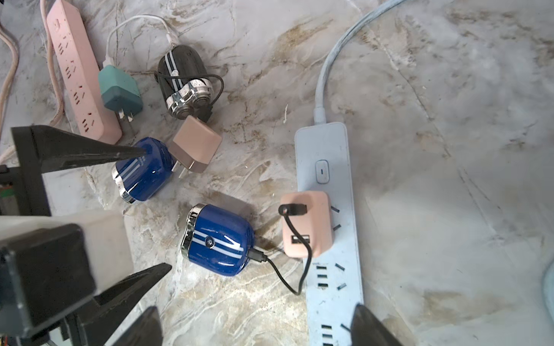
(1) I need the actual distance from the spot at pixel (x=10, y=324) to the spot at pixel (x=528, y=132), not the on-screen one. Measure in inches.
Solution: around 12.2in
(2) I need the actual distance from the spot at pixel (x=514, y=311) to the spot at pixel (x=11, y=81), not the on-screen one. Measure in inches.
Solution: around 28.3in
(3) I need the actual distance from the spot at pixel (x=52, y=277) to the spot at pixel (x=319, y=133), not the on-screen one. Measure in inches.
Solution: around 7.4in
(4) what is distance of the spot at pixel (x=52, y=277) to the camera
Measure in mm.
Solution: around 86mm
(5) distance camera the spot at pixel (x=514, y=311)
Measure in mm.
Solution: around 195mm
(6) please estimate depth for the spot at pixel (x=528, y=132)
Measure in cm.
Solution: around 20.2cm
